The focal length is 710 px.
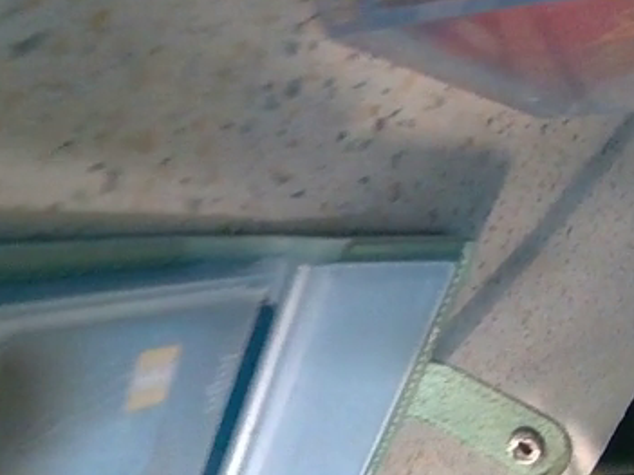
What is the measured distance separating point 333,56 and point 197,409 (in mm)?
66

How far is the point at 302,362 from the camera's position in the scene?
0.144 meters

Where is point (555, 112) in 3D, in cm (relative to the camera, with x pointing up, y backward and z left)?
(3.2, -18.8, -6.1)

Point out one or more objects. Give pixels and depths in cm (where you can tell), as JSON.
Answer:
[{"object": "clear plastic box", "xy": [508, 29]}, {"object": "card holder", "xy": [56, 400], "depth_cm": 9.3}]

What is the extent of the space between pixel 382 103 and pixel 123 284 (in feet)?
0.222

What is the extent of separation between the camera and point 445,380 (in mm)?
212

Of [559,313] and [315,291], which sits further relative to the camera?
[559,313]

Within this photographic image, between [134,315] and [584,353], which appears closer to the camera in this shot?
[134,315]

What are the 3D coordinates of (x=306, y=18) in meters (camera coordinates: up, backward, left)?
(0.035, -0.115, 0.002)

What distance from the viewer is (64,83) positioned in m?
0.087

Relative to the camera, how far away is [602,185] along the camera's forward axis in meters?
0.274

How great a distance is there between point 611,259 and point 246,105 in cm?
27.3

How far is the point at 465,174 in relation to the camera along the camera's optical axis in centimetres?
18.2

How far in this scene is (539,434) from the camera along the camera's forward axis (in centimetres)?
20.1

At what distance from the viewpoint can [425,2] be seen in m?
0.107

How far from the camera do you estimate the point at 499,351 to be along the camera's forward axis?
0.883 feet

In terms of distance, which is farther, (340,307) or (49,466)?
(340,307)
